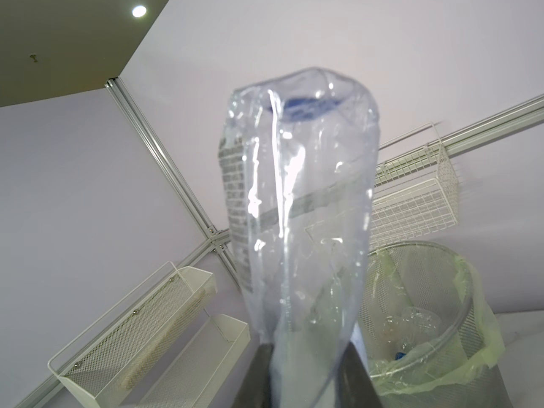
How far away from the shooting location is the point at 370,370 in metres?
0.32

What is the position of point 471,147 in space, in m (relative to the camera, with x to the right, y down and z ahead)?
(0.363, -0.097, 0.476)

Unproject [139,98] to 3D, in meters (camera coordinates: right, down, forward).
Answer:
(-0.391, -0.297, 0.892)

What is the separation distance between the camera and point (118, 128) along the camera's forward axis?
34.99 inches

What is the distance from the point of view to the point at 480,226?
1.784ft

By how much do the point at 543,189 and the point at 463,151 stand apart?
15.0cm

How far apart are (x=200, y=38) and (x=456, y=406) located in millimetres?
803

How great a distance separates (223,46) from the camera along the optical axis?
665 mm

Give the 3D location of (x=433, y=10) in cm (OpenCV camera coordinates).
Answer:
(26.6, -29.8, 43.1)

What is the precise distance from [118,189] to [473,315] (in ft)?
2.82

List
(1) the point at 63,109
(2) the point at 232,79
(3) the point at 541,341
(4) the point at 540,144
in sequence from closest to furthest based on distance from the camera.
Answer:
(4) the point at 540,144, (3) the point at 541,341, (2) the point at 232,79, (1) the point at 63,109

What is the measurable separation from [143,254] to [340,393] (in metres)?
0.85

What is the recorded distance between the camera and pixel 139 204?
87.3 centimetres

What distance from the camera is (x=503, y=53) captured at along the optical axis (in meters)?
0.41

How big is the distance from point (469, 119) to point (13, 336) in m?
0.96

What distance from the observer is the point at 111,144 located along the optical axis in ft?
2.83

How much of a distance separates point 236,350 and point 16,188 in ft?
2.02

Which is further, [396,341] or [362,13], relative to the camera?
[396,341]

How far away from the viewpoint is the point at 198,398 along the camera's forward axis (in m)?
0.68

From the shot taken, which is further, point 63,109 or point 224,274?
point 224,274

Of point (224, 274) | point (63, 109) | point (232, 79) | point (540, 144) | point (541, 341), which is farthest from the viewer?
point (224, 274)

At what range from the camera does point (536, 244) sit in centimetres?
50.5
